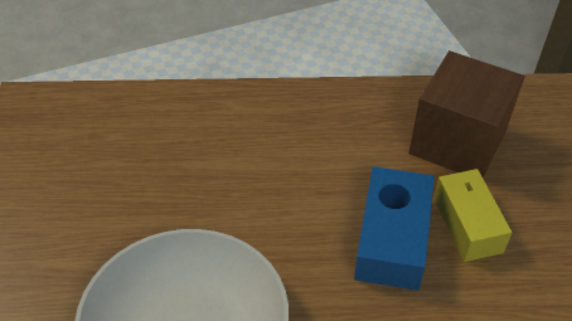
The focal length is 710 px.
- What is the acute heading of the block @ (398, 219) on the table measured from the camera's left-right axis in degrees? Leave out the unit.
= 79
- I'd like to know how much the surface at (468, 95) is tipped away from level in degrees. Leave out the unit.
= 0
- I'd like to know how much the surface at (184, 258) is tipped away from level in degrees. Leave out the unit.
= 39
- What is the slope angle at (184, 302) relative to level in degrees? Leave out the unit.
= 0
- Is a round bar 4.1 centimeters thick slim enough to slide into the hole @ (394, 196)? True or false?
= False
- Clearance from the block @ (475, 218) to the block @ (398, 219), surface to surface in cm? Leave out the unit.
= 0.5
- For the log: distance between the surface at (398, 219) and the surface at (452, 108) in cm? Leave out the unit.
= 9.8
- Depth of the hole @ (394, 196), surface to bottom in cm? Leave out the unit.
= 2.6
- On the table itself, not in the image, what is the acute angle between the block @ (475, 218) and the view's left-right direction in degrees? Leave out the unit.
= 76
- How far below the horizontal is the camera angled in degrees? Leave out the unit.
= 48
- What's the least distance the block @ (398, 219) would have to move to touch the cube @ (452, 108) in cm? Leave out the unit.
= 3.9
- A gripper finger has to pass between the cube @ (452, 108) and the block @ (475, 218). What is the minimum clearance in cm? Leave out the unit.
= 1.2
